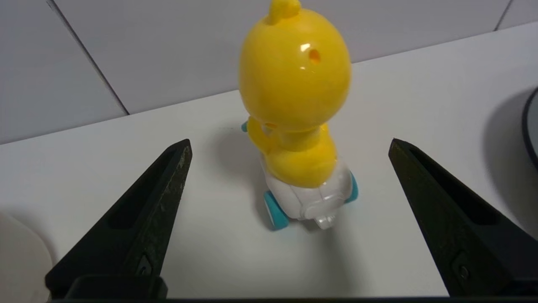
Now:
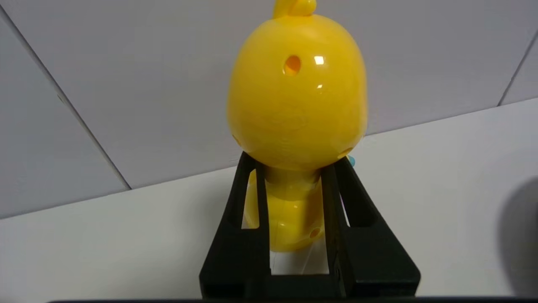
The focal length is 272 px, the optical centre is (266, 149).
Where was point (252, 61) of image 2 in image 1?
moved
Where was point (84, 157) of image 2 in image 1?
[80, 77]
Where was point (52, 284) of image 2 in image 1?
[61, 194]
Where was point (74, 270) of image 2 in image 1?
[80, 183]
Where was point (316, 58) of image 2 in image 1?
moved
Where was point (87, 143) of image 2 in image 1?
[82, 61]
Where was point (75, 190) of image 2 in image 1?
[73, 115]
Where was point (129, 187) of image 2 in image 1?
[127, 113]
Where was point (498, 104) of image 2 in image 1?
[495, 29]
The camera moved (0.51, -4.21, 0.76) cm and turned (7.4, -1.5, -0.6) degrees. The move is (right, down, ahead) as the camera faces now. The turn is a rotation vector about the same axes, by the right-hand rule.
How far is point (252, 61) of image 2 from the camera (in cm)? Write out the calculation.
Same point in image 1: it moved, so can't triangulate
Estimated depth ≈ 8.8 cm
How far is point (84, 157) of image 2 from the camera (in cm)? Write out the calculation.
Same point in image 1: (80, 77)
Lens distortion: small
Without the rotation = (80, 77) rotated by (-7.4, 1.5, 0.6) degrees = (95, 113)
Parallax in y = 113 − 157 = -44 px
Pixels from centre = 113 − 149 = -36 px
Depth = (focal length × move down − pixels from centre × move ahead) ÷ parallax = (272 × (-4.21) − (-36) × 0.76) ÷ (-44) = (-1145.12 − (-27.36)) ÷ (-44) = -1117.76 ÷ (-44) = 25.4 cm
